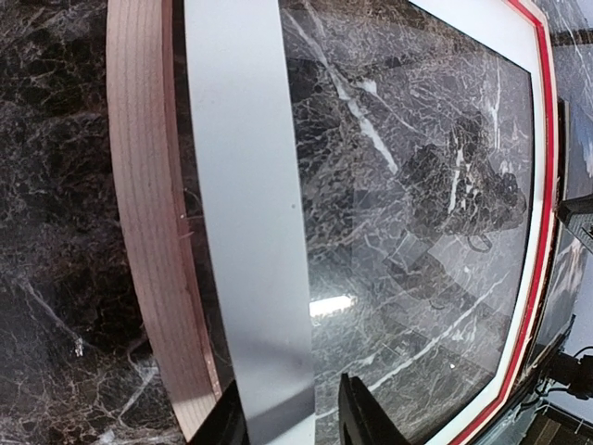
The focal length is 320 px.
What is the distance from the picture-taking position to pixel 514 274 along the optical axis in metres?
0.244

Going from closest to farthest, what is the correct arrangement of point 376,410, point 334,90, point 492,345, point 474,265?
point 376,410 < point 334,90 < point 474,265 < point 492,345

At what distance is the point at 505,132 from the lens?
192 mm

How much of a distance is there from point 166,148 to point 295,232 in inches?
1.83

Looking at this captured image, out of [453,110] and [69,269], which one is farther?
[453,110]

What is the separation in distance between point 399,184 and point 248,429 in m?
0.122

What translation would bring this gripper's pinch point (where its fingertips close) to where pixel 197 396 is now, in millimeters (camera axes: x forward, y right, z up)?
(15, -38, -13)

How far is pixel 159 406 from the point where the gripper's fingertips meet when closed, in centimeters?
6.2

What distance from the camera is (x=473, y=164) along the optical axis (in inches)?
6.90

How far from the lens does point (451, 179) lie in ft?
0.544

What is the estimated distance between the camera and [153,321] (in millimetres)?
98

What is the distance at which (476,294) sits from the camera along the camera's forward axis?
0.208 meters

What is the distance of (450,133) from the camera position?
6.27 inches

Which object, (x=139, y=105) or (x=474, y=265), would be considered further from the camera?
(x=474, y=265)

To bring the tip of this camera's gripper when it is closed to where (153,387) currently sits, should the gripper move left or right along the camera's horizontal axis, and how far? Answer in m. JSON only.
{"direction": "left", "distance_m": 0.056}

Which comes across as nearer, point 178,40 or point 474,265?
point 178,40

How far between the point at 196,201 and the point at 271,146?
0.125 feet

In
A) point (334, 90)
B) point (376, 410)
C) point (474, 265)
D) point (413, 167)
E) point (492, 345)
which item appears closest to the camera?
point (376, 410)

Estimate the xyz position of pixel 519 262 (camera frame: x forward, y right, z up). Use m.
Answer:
(0.244, 0.218, -0.037)

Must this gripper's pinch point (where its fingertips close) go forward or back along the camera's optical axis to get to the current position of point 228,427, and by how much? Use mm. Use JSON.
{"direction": "back", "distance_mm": 28}

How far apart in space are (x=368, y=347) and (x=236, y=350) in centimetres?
10.7

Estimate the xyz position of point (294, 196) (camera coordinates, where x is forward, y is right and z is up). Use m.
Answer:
(0.076, 0.001, 0.007)

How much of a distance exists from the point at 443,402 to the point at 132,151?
0.960 ft

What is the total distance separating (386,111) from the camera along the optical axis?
0.134 meters

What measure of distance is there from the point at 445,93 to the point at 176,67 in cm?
14.1

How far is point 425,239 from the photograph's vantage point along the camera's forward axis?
16.3cm

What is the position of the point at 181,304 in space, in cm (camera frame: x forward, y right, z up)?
(9.9, -3.5, -2.7)
